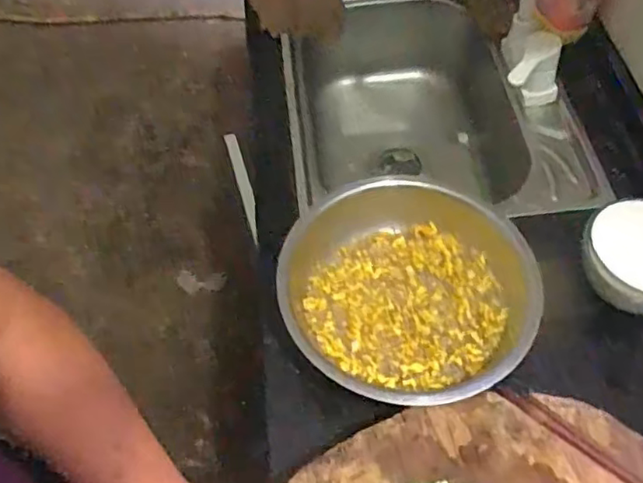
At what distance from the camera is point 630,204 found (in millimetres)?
709

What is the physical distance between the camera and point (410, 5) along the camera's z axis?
3.436 ft

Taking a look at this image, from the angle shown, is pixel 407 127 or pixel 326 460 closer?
pixel 326 460

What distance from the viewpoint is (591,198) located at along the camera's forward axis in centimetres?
78.9

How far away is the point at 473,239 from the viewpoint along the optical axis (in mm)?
763

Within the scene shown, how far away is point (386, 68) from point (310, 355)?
0.746 metres

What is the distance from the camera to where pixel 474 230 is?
0.759 meters

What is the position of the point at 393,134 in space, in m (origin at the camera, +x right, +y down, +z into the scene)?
(0.155, -0.231, 1.305)

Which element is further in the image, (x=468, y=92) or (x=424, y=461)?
(x=468, y=92)

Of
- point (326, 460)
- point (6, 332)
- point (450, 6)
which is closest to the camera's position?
point (6, 332)

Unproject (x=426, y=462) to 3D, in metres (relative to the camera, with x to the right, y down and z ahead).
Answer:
(0.096, 0.202, 0.564)

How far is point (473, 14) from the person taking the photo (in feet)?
3.389

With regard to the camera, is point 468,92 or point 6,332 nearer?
point 6,332

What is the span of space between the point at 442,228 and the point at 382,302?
138 millimetres

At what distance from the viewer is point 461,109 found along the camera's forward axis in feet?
4.034

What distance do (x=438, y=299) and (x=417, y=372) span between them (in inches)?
3.84

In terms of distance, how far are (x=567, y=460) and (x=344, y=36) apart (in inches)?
32.45

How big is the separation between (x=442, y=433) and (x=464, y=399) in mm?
39

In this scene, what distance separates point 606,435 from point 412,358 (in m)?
0.199

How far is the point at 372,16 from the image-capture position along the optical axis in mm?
1080

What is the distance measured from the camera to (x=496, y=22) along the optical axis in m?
1.040

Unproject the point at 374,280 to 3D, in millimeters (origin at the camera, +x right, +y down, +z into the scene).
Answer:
(63, 46, 727)

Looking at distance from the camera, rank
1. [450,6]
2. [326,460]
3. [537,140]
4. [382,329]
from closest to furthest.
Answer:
[326,460] < [382,329] < [537,140] < [450,6]
